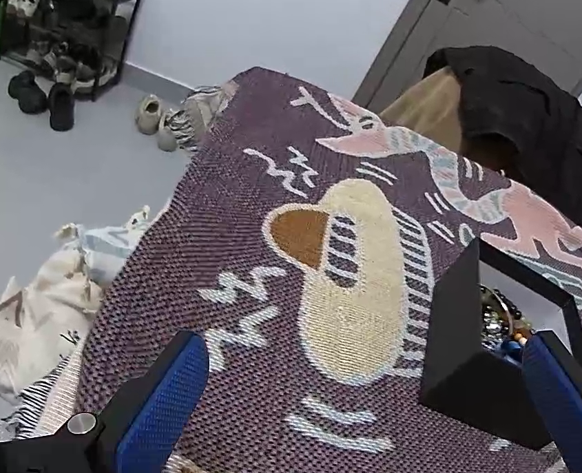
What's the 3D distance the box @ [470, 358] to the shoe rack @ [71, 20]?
183.3 cm.
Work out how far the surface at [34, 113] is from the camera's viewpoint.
139.8 cm.
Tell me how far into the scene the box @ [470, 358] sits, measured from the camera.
20.3 cm.
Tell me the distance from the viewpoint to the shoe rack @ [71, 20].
140.9 cm.
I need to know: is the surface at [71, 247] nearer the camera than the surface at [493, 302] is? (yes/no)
No.
